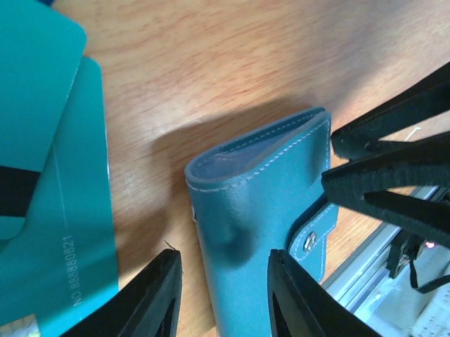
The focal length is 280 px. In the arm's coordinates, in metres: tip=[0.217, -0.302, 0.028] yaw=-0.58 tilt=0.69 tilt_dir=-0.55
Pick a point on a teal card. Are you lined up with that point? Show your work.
Teal card: at (43, 43)
Going straight down, the gripper lands at: (224, 263)
Error right in the picture ≈ -0.035 m
Error up in the picture ≈ 0.070 m
Picture right, in the arm's axes = (cos(yaw), sin(yaw)) = (cos(-0.58), sin(-0.58)) = (0.836, -0.548)
Picture up, in the arm's axes = (-sin(yaw), cos(yaw)) = (0.548, 0.836)
Move = error right × picture right + error up × picture up = -0.035 × (0.836, -0.548) + 0.070 × (0.548, 0.836) = (0.009, 0.078) m
New position = tip + move = (0.217, -0.302) + (0.009, 0.078) = (0.226, -0.224) m
Length of the move = √(0.009² + 0.078²) = 0.079 m
Lined up (within 0.02 m)? 0.079 ≥ 0.02, so no
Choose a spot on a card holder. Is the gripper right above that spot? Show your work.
Card holder: at (258, 198)
Going straight down, the gripper lands at: (224, 263)
Error right in the picture ≈ 0.014 m
Error up in the picture ≈ 0.022 m
Picture right, in the arm's axes = (cos(yaw), sin(yaw)) = (cos(-0.58), sin(-0.58)) = (0.836, -0.548)
Picture up, in the arm's axes = (-sin(yaw), cos(yaw)) = (0.548, 0.836)
Move = error right × picture right + error up × picture up = 0.014 × (0.836, -0.548) + 0.022 × (0.548, 0.836) = (0.024, 0.011) m
New position = tip + move = (0.217, -0.302) + (0.024, 0.011) = (0.241, -0.291) m
Length of the move = √(0.024² + 0.011²) = 0.026 m
Lined up (within 0.02 m)? 0.026 ≥ 0.02, so no
